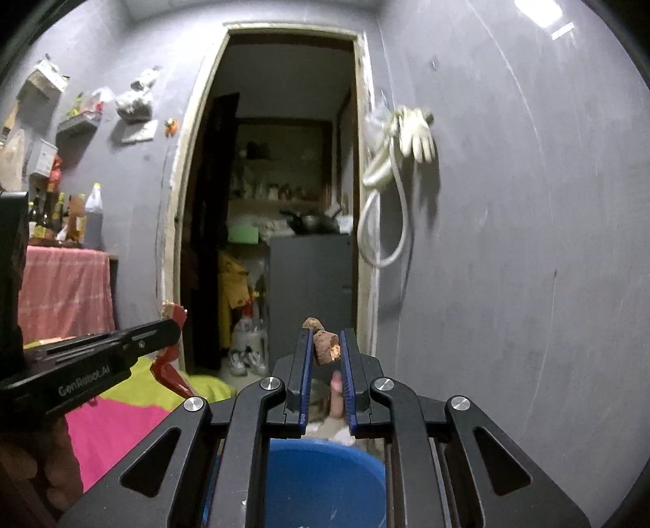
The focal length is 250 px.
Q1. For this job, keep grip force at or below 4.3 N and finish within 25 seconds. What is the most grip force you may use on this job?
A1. I may use at most 4.3 N of grip force.

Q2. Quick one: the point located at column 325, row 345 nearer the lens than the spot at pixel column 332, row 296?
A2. yes

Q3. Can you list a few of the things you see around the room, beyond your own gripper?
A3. Doorway, gloves, hose, bottles, pink checked cloth, frying pan

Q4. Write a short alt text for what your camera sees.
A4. A gripper holds a small brown piece above a blue container, facing an open doorway in a grey-walled room.

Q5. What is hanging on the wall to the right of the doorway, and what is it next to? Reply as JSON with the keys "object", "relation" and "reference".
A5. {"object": "white gloves and a pale hose", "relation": "next to", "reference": "doorway"}

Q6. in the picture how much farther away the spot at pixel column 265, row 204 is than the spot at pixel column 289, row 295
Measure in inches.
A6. around 33.6 in

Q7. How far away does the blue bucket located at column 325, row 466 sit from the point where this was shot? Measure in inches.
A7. around 13.1 in

